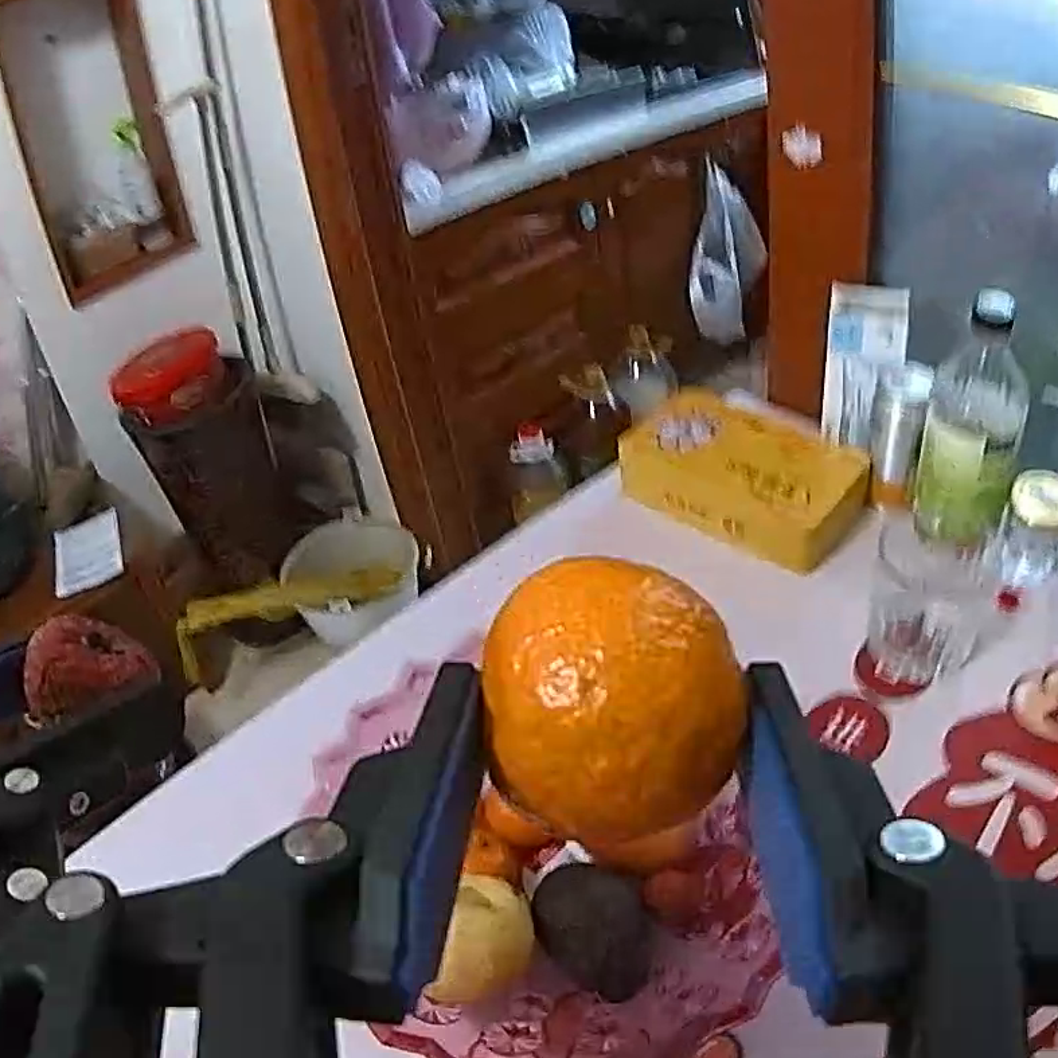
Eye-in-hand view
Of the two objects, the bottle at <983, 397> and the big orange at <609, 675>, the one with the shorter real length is the big orange.
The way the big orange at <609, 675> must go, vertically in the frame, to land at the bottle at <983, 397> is up.
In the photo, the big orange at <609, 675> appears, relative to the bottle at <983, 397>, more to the left.
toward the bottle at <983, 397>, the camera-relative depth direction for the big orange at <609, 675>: farther
